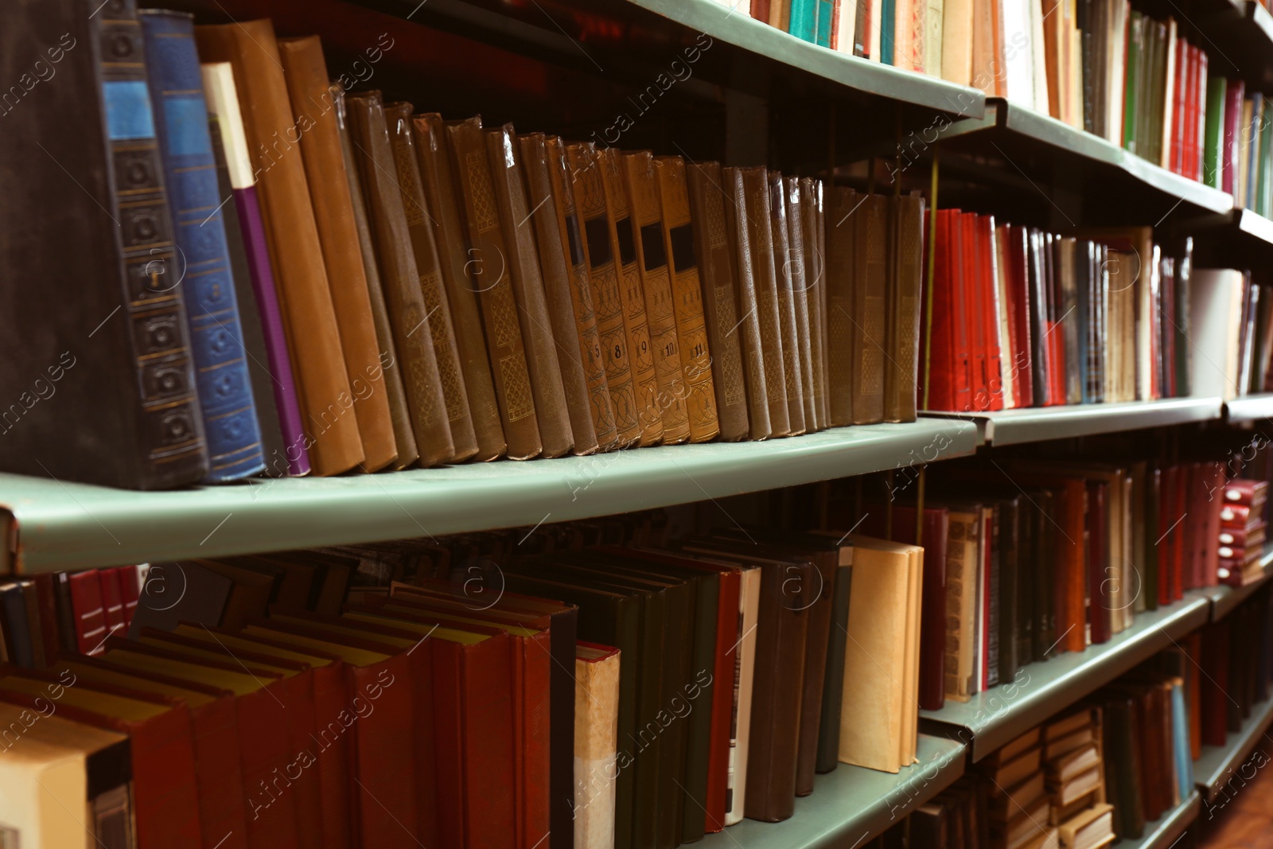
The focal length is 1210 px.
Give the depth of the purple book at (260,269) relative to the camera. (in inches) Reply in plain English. The purple book at (260,269) has a depth from the camera of 25.1 inches.
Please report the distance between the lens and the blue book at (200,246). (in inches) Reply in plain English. The estimated depth of the blue book at (200,246) from the camera is 23.4 inches.
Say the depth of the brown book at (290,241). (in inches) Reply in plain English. The depth of the brown book at (290,241) is 25.6 inches.
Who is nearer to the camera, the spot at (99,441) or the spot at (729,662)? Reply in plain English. Of the spot at (99,441) and the spot at (729,662), the camera is closer to the spot at (99,441).
